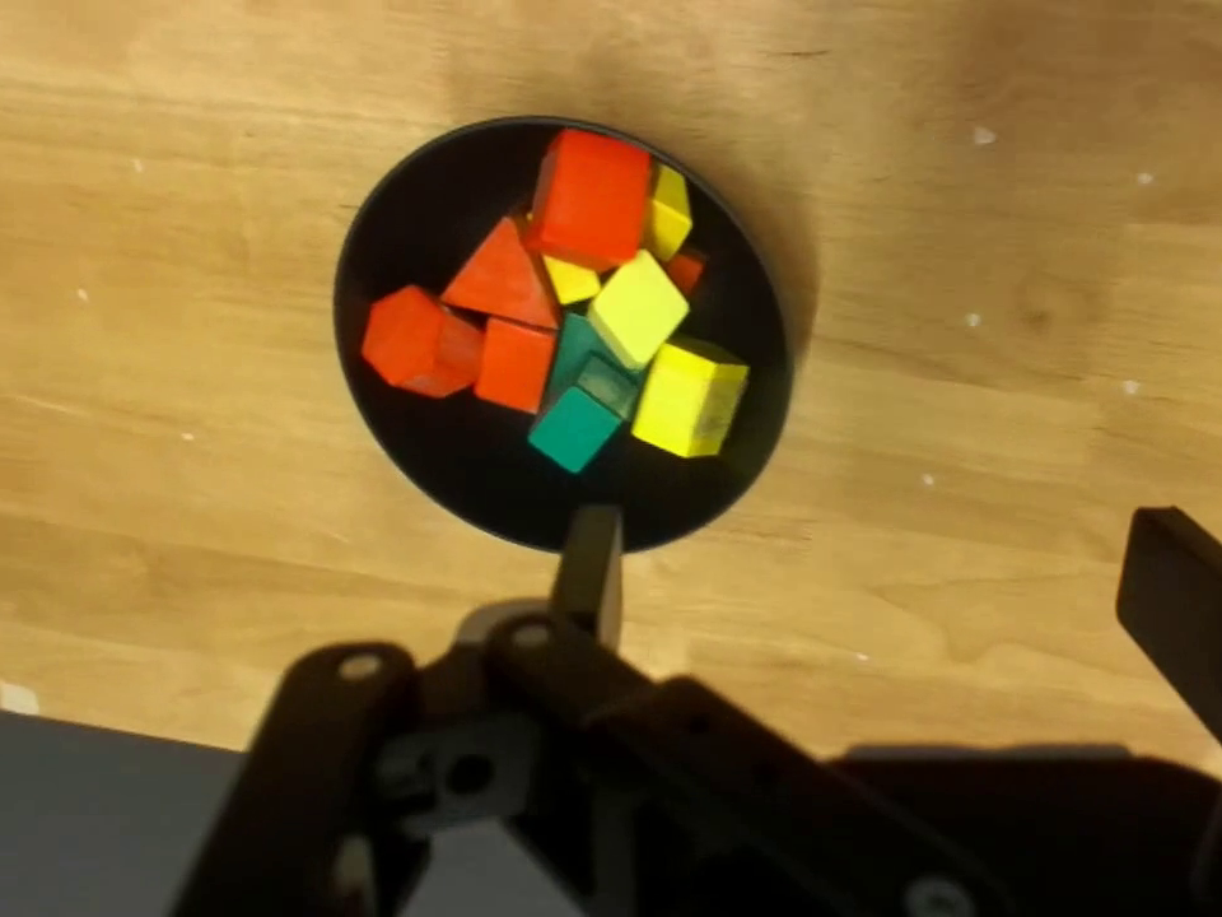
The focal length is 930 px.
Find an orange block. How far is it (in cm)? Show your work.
Pixel: (498, 288)
Opposite edges: (498, 314), (520, 224)
Span in the image = √((520 - 498)² + (314 - 224)²) = 93 px
Physical span ≈ 3.6 cm
Depth = focal length × physical span / span in the image = 930 × 3.6 / 93 = 36.0 cm
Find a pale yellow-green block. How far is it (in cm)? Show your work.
Pixel: (639, 307)
Opposite edges: (603, 339), (673, 284)
Span in the image = √((673 - 603)² + (339 - 284)²) = 89 px
Physical span ≈ 3.3 cm
Depth = focal length × physical span / span in the image = 930 × 3.3 / 89 = 34.5 cm
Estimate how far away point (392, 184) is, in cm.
32.3
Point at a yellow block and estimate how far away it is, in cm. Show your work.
Pixel: (695, 377)
Opposite edges: (671, 451), (710, 344)
Span in the image = √((710 - 671)² + (451 - 344)²) = 114 px
Physical span ≈ 4.5 cm
Depth = focal length × physical span / span in the image = 930 × 4.5 / 114 = 36.7 cm
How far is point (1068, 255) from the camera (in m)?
0.370
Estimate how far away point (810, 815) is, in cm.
7.7
